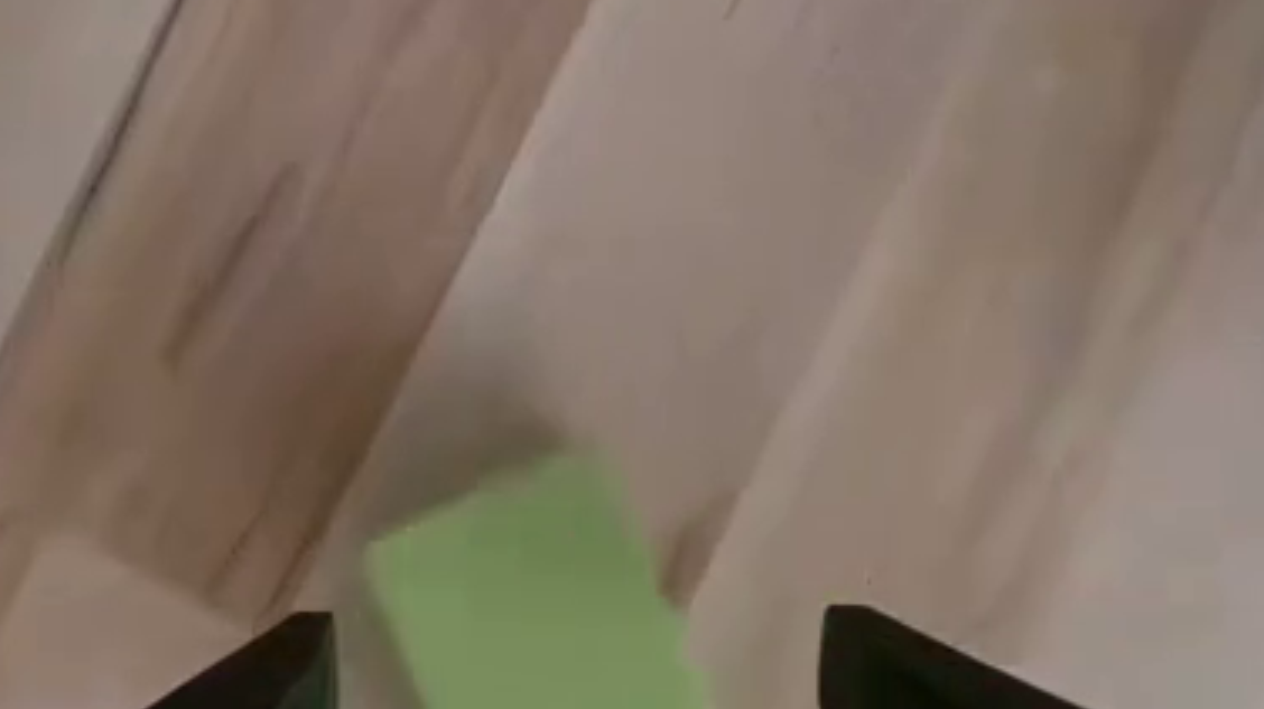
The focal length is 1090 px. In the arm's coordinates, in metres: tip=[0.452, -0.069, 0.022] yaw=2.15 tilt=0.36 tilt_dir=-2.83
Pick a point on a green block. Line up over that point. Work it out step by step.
Green block: pixel (539, 630)
Where the gripper would land: (572, 631)
Offset right in the picture ≈ -0.004 m
Offset up in the picture ≈ 0.000 m
Picture right, in the arm's axes = (cos(yaw), sin(yaw)) = (cos(2.15), sin(2.15)) = (-0.547, 0.837)
Picture up, in the arm's axes = (-sin(yaw), cos(yaw)) = (-0.837, -0.547)
Move = offset right * picture right + offset up * picture up = -0.004 * (-0.547, 0.837) + 0.000 * (-0.837, -0.547) = (0.002, -0.003) m
Goal = tip + move = (0.452, -0.069) + (0.002, -0.003) = (0.454, -0.072) m
Length of the move = sqrt(0.002^2 + (-0.003)^2) = 0.004 m
Lined up to begin with (within 0.02 m)? 0.004 < 0.02, so yes
